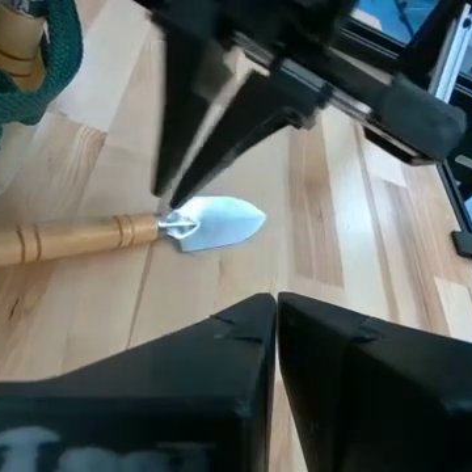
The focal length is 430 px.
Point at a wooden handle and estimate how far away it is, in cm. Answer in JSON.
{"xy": [32, 243], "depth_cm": 20.6}
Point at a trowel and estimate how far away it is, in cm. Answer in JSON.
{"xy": [215, 222], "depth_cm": 27.4}
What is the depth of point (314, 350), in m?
0.076
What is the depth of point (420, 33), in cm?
52.2
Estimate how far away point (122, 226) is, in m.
0.231
